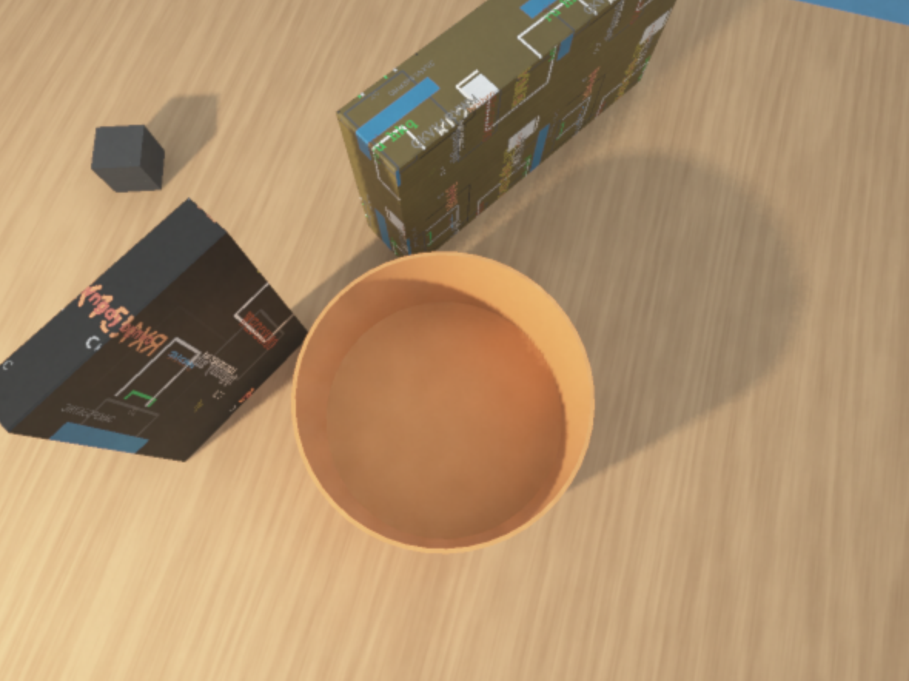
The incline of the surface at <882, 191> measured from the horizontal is 0 deg.
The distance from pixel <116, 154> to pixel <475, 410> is 10.6 in.
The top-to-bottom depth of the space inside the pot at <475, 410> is 2.8 in.
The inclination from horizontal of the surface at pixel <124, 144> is 0 deg.
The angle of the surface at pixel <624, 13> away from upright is 0 deg.
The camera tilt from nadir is 15 deg.
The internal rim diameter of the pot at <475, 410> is 5.4 in.
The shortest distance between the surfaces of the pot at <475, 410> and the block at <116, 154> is 6.6 in.
